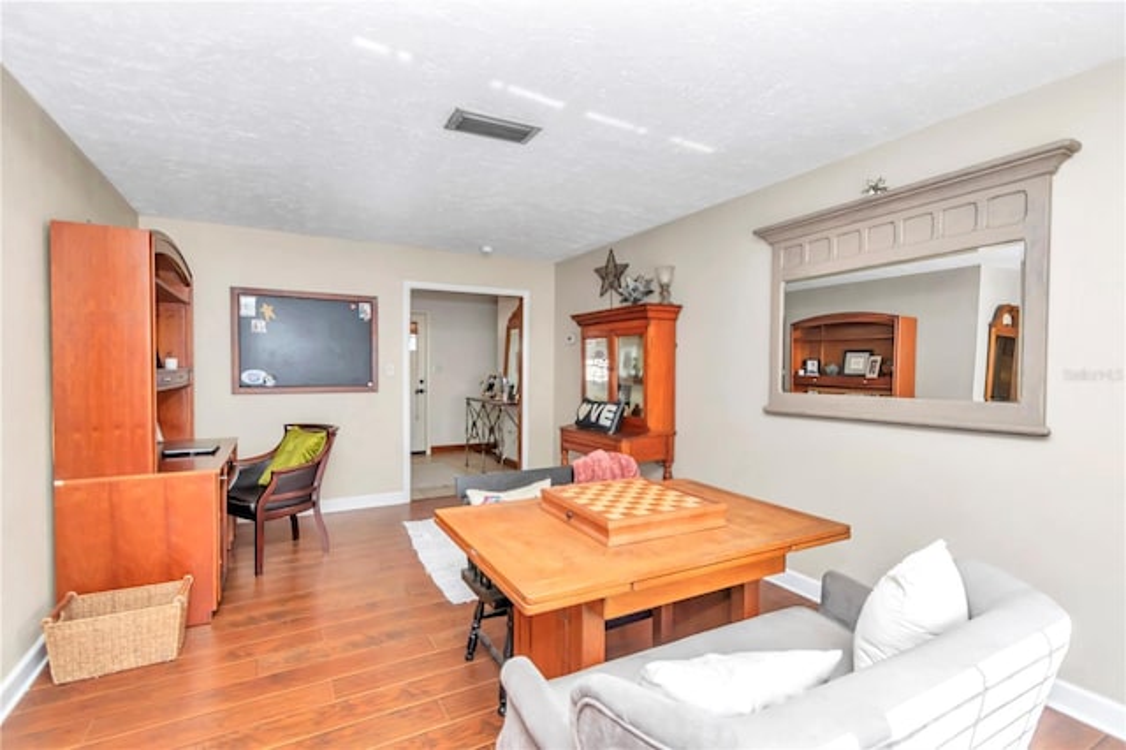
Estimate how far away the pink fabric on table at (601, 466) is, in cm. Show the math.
Edge pixels: (572, 469), (637, 463)
Physical span ≈ 32.9 cm
Apparent span = √((637 − 572)² + (469 − 463)²) = 65 px
Focal length ≈ 540 px
Depth = focal length × physical span / apparent span = 540 × 32.9 / 65 = 273.3 cm
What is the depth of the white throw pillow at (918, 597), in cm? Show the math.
Edge pixels: (853, 636), (963, 580)
Physical span ≈ 29.0 cm
Apparent span = √((963 − 853)² + (636 − 580)²) = 123 px
Depth = focal length × physical span / apparent span = 540 × 29.0 / 123 = 127.3 cm
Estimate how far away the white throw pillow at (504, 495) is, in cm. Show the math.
Edge pixels: (466, 498), (550, 487)
Physical span ≈ 36.9 cm
Apparent span = √((550 − 466)² + (498 − 487)²) = 85 px
Depth = focal length × physical span / apparent span = 540 × 36.9 / 85 = 234.4 cm
